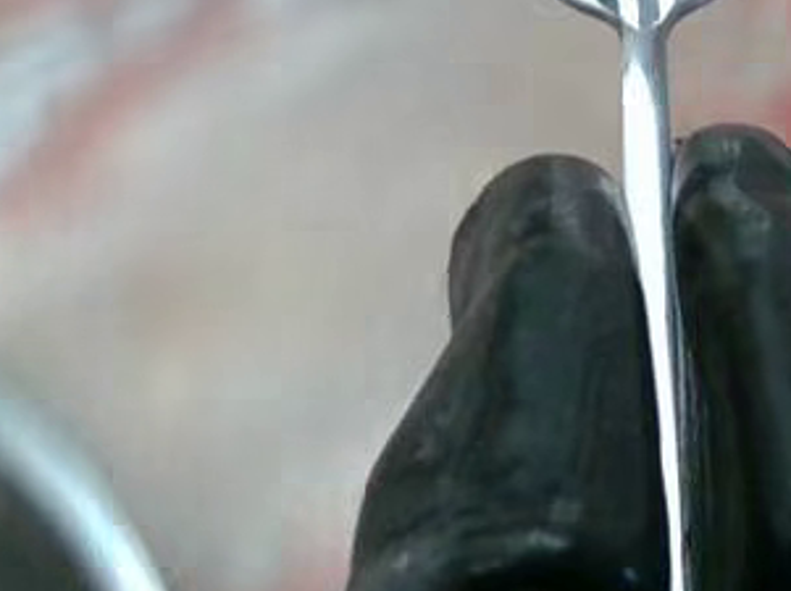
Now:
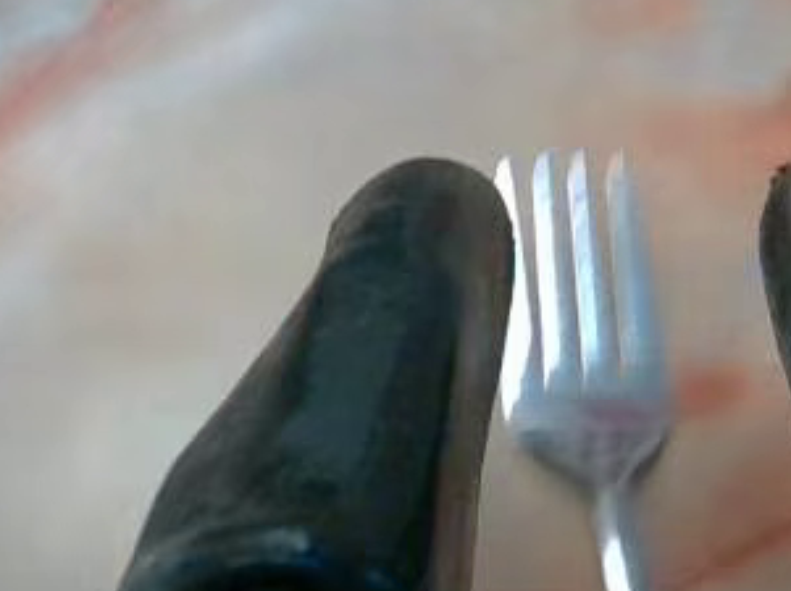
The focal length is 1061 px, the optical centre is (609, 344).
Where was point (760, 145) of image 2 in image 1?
hidden
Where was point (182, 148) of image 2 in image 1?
[252, 140]
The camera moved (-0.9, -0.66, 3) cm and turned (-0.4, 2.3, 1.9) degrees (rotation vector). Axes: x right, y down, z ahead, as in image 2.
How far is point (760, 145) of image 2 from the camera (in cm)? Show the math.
In image 1: hidden, so can't triangulate
Depth by eye ≈ 19.2 cm
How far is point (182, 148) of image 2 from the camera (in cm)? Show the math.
In image 1: (252, 140)
Lens distortion: small
Corrected for the turn = (252, 140) rotated by (0.4, -2.3, -1.9) degrees = (197, 142)
Shift in x = 197 - 182 = 15 px
Pixels from centre = 197 - 609 = -412 px
Depth = (focal length * move right - pixels from centre * move ahead) / shift = (1061 * (-0.9) - (-412) * 3) / 15 = (-954.9 - (-1236)) / 15 = 281.1 / 15 = 18.7 cm
